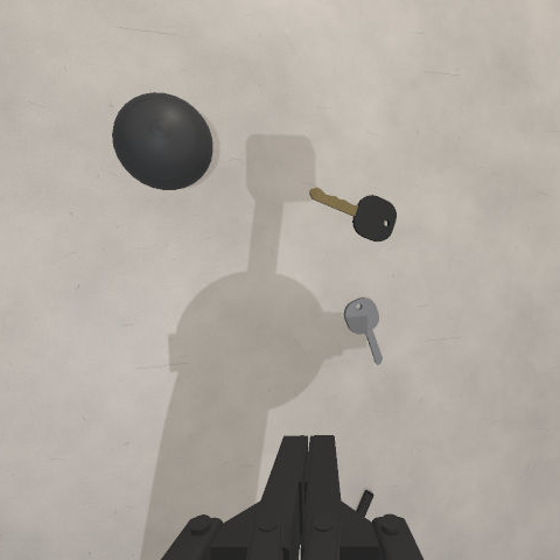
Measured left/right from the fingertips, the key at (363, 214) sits 25 millimetres right.
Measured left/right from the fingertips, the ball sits 68 millimetres left.
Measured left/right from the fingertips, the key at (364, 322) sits 25 millimetres right.
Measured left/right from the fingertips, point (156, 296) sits 89 millimetres left.
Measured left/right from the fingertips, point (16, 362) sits 150 millimetres left.
